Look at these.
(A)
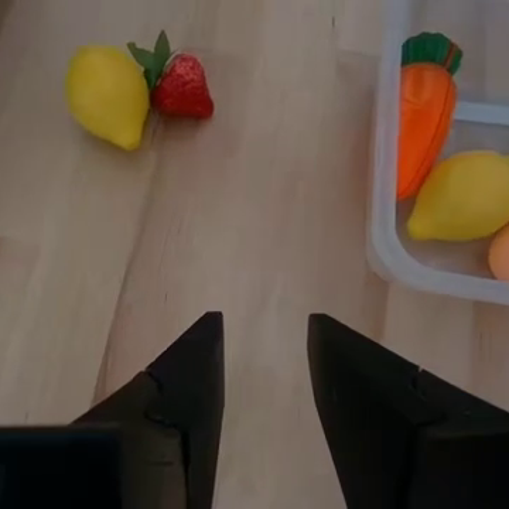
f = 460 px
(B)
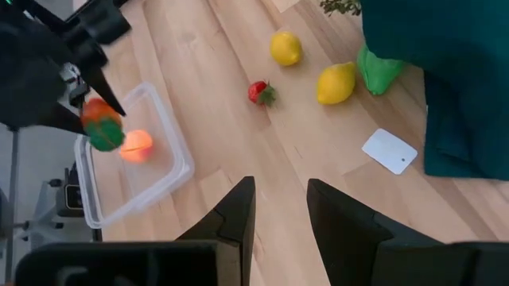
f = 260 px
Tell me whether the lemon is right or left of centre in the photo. Right
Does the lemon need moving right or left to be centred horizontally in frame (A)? Right
